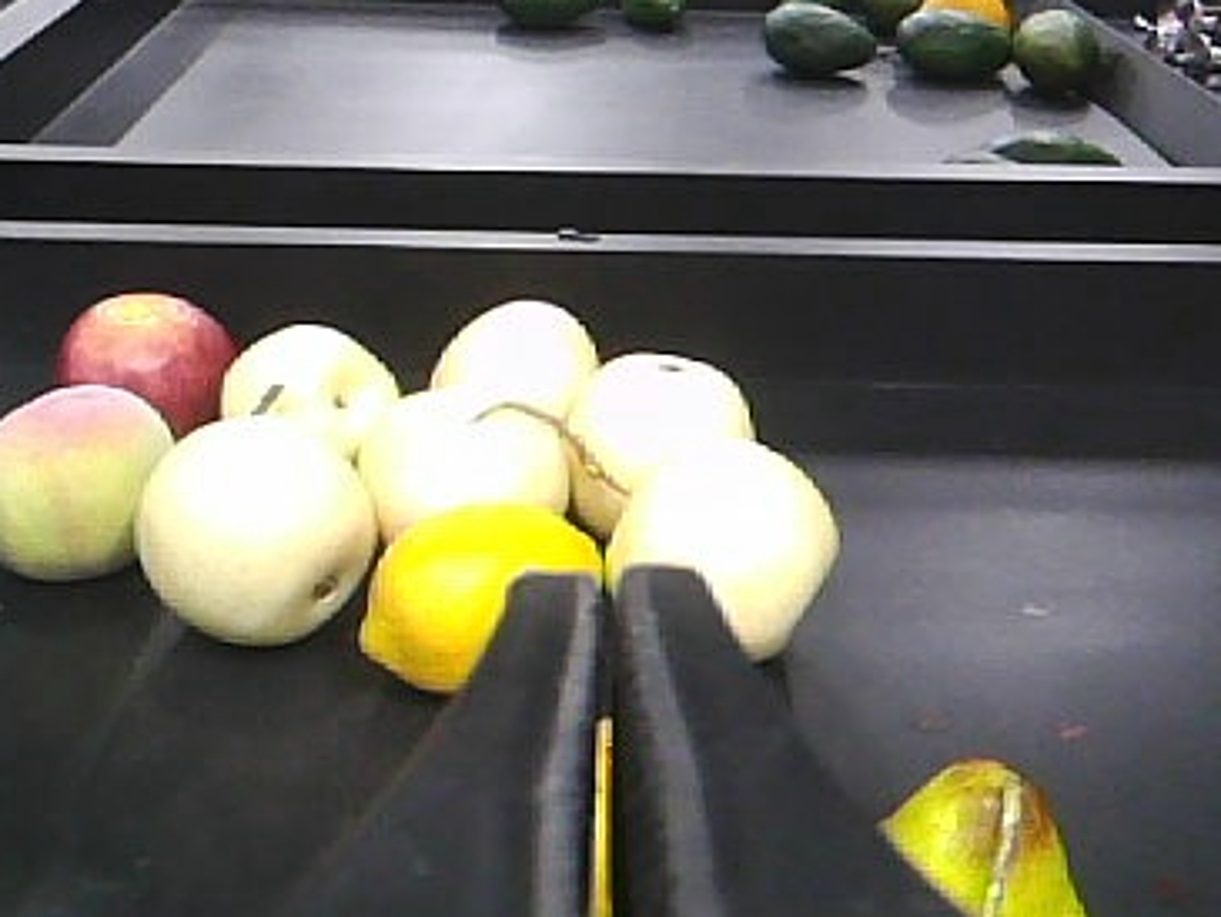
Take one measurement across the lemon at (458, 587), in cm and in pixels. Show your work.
Real size ~ 8.0 cm
Endpoints: (372, 657), (552, 512)
Size in pixels = sqrt((552 - 372)**2 + (657 - 512)**2) = 231 px
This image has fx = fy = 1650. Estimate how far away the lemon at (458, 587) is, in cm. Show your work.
Distance = focal length * real size / size in pixels = 1650 * 8.0 / 231 = 57.1 cm
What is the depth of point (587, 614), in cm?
10.7
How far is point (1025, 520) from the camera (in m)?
0.71
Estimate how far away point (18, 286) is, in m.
0.82
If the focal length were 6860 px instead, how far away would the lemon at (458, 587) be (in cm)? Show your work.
Distance = focal length * real size / size in pixels = 6860 * 8.0 / 231 = 237.6 cm
